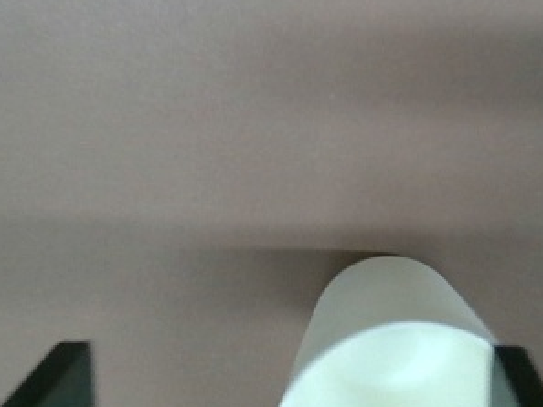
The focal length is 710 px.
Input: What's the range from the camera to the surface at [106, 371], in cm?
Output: 29.5 cm
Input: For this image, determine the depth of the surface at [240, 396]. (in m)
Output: 0.293 m
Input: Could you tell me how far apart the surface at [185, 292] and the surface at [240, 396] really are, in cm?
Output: 4.8 cm
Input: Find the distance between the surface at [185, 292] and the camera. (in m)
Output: 0.283 m
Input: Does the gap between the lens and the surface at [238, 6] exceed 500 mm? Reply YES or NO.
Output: NO
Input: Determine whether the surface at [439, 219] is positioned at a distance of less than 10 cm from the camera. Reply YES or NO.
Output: NO
